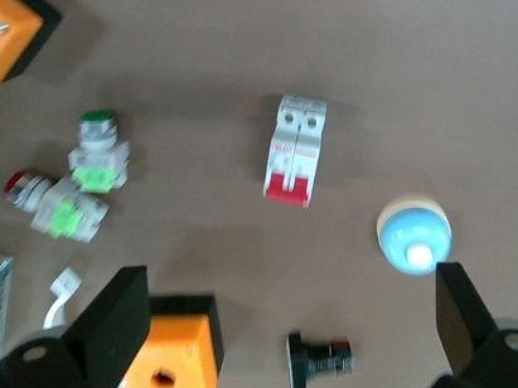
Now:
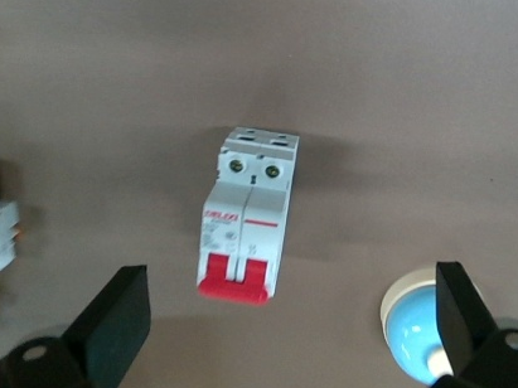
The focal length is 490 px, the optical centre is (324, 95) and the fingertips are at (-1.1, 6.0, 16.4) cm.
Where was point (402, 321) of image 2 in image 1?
[391, 230]
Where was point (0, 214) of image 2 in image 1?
[119, 149]
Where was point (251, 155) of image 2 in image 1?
[298, 111]
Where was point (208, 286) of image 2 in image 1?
[271, 193]
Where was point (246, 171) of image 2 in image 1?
[295, 122]
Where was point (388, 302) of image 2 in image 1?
[383, 217]
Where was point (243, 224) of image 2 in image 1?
[294, 154]
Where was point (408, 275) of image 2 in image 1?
[398, 198]
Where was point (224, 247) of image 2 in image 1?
[282, 169]
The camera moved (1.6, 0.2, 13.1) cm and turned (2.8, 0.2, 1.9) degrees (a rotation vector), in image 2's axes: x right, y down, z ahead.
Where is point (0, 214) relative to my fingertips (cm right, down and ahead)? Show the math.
In image 1: (119, 149)
Lens distortion: small
Corrected for the turn = (119, 149) rotated by (-2.8, -0.2, -1.9) degrees = (118, 180)
Disparity in x = 118 - 0 = 118 px
Pixels from centre = 118 - 324 = -206 px
Depth = (focal length * move right - pixels from centre * move ahead) / disparity = (490 * 1.6 - (-206) * 13.1) / 118 = (784 - (-2698.6)) / 118 = 3482.6 / 118 = 29.5 cm
Right of the camera ~ -19.8 cm
Down from the camera ~ 7.3 cm
From the fingertips = (right, down, depth) - fingertips = (-19.8, 7.3, 29.5) - (-1.1, 6.0, 16.4) = (-18.7, 1.3, 13.1) cm
Between the fingers? no
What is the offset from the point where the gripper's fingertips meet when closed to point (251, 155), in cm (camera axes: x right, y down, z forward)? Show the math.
In image 1: (298, 111)
Lens distortion: small
Corrected for the turn = (298, 111) rotated by (-2.8, -0.2, -1.9) degrees = (297, 136)
Disparity in x = 297 - 251 = 46 px
Pixels from centre = 297 - 324 = -27 px
Depth = (focal length * move right - pixels from centre * move ahead) / disparity = (490 * 1.6 - (-27) * 13.1) / 46 = (784 - (-353.7)) / 46 = 1137.7 / 46 = 24.7 cm
Right of the camera = (x - centre x) * depth / focal length = (251 - 324) * 24.7 / 490 = -3.7 cm
Down from the camera = (y - centre y) * depth / focal length = (155 - 95) * 24.7 / 490 = 3.0 cm
From the fingertips = (right, down, depth) - fingertips = (-3.7, 3.0, 24.7) - (-1.1, 6.0, 16.4) = (-2.6, -3.0, 8.3) cm
Between the fingers? no
